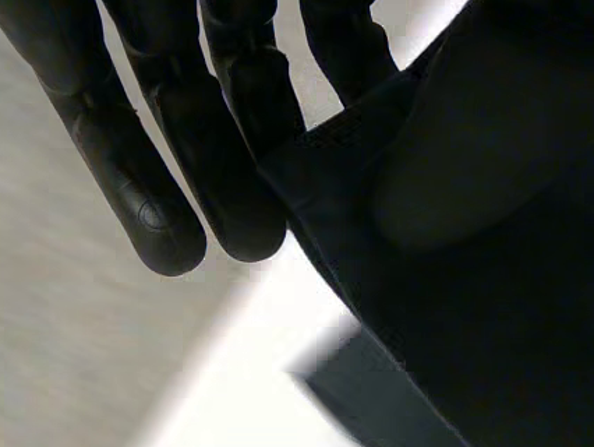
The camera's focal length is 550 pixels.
The camera sees the surface at (x=128, y=437) at a depth of 0.639 m.
The camera's distance to the surface at (x=247, y=264) is greater than its distance to the surface at (x=268, y=289) by 0.116 m.
Measured from the camera, the surface at (x=99, y=398) is 0.627 m away.
